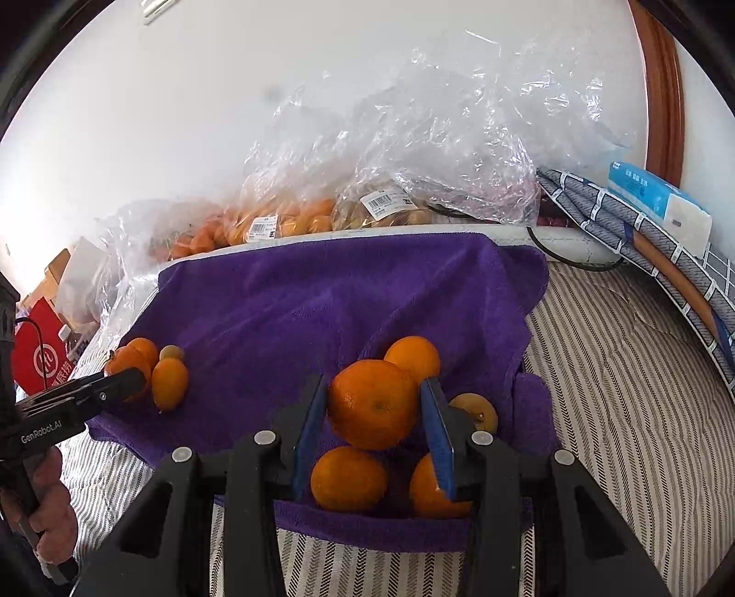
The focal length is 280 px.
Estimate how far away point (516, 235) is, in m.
0.220
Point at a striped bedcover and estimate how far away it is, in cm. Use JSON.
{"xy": [611, 381], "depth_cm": 13.2}
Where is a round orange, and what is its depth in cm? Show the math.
Position in the image: (413, 356)
Edge pixels: (394, 342), (439, 374)
Size in pixels = √((439 − 394)² + (374 − 342)²) = 55 px
Physical size ≈ 2.9 cm
Distance from the camera = focal length × physical size ÷ size in pixels = 280 × 2.9 ÷ 55 = 14.8 cm
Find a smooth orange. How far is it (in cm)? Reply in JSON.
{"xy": [373, 403], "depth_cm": 10.8}
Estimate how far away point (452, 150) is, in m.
0.250
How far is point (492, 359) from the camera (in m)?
0.142
